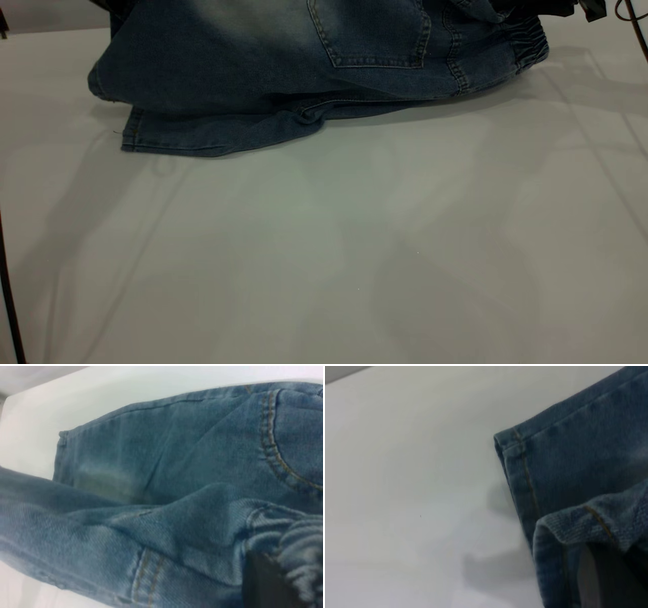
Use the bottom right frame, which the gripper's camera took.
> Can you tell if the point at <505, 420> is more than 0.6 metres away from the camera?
no
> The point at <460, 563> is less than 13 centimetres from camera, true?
no
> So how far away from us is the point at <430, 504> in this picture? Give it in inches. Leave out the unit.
10.8
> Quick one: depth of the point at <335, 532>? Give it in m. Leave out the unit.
0.282
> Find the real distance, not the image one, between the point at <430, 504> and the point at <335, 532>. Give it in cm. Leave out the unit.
9.2
